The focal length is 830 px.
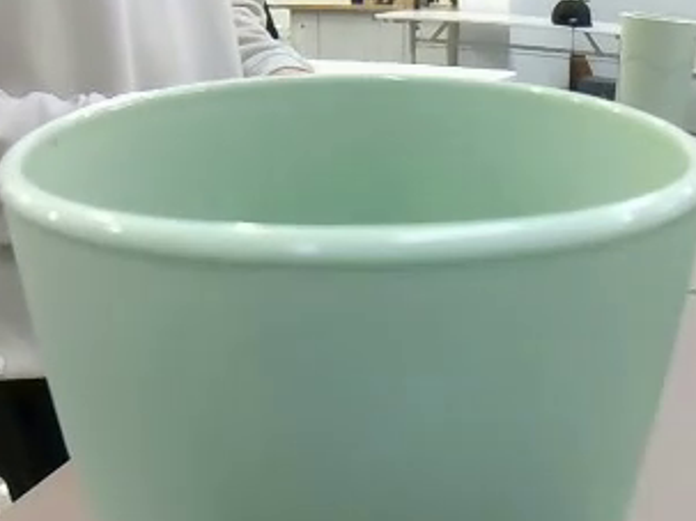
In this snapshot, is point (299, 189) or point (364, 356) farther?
point (299, 189)

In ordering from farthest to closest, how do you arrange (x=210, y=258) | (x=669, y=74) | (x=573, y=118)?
(x=669, y=74) → (x=573, y=118) → (x=210, y=258)

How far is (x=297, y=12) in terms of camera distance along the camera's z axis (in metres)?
4.576

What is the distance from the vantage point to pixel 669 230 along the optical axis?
0.063m

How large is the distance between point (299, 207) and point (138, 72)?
504 mm

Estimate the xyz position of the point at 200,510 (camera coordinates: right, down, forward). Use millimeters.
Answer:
(-12, 21, 67)

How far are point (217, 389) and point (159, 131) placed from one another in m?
0.054

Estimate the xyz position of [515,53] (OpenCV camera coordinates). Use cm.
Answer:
(81.8, -103.2, 398.1)

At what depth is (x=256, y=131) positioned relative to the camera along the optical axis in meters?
0.114

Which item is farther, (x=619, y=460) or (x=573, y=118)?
(x=573, y=118)

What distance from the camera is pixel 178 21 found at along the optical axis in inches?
23.96

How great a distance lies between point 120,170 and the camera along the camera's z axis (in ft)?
0.328

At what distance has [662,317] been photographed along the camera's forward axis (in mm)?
68

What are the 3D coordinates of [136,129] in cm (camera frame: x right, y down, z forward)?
(-2.6, -1.7, 10.2)

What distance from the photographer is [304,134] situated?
4.60 inches

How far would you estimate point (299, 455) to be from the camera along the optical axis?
0.201 ft

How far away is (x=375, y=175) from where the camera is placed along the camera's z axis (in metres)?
0.119

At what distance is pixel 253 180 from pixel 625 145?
0.165 ft

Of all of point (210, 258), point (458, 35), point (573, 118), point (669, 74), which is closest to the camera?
point (210, 258)

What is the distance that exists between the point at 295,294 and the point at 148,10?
575 millimetres

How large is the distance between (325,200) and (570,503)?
62 millimetres

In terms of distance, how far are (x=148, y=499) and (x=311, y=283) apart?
0.029m

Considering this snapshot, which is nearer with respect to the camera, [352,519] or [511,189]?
[352,519]
